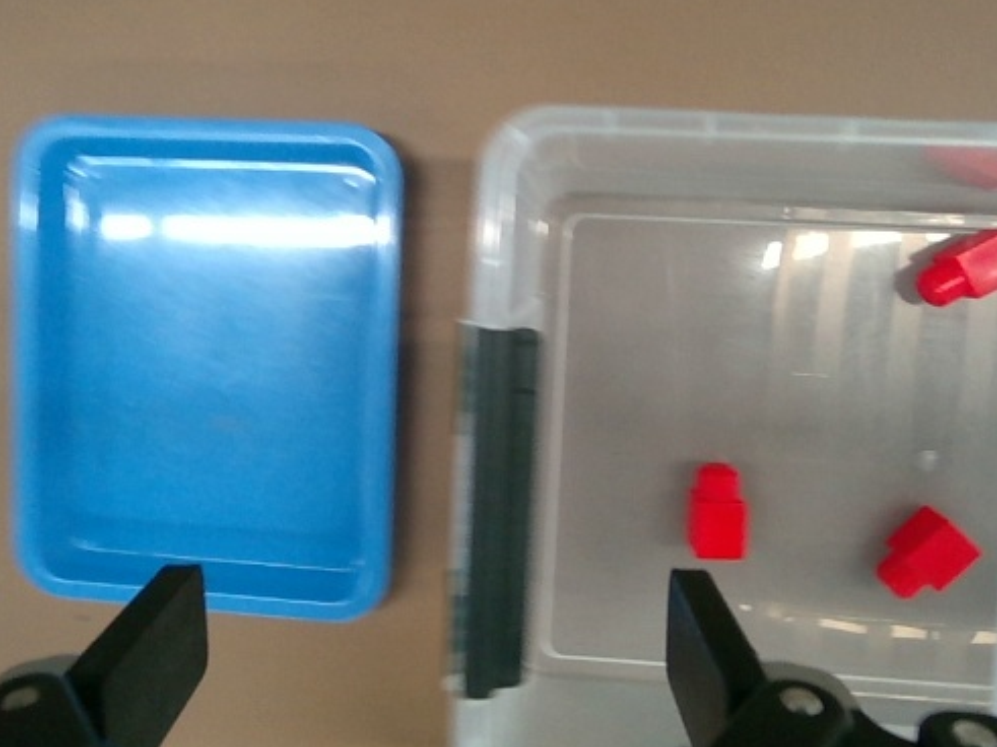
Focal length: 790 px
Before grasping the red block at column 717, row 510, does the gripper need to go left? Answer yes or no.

No.

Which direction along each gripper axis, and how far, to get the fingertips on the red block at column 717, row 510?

Right by 156mm; down by 89mm; forward by 325mm.

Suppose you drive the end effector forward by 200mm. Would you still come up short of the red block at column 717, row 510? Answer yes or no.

Yes.

